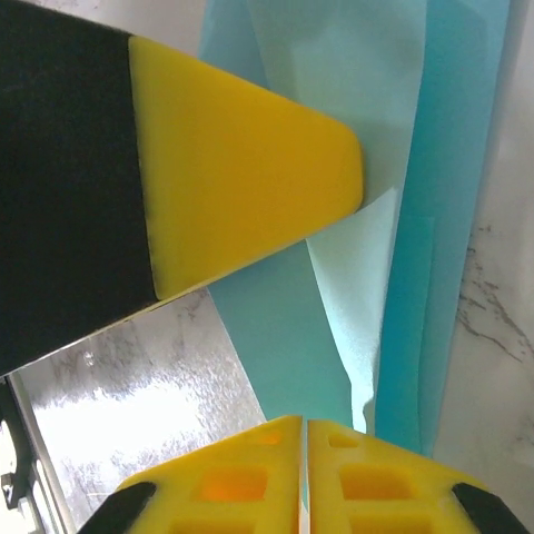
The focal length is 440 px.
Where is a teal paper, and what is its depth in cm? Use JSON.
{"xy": [465, 30], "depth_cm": 8.0}
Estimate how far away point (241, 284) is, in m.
0.121
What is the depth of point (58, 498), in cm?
28.4
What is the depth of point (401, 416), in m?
0.094
